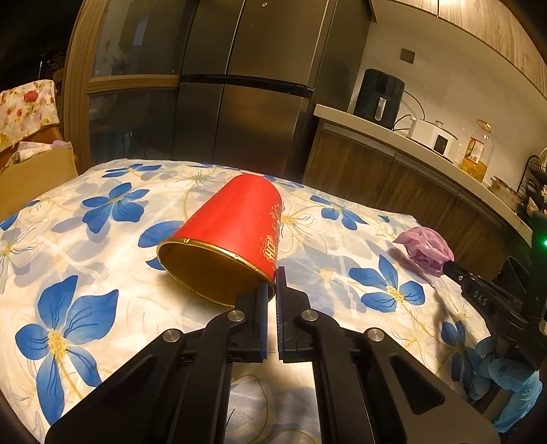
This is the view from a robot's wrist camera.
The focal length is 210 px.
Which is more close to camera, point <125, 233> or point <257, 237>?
Point <257, 237>.

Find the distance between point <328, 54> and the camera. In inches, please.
22.9 inches.

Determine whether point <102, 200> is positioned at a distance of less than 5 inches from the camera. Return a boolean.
False

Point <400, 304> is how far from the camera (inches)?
6.8 inches.

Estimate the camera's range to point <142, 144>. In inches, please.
37.6 inches.

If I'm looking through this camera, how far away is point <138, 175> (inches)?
11.1 inches.

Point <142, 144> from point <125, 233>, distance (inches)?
42.3 inches.

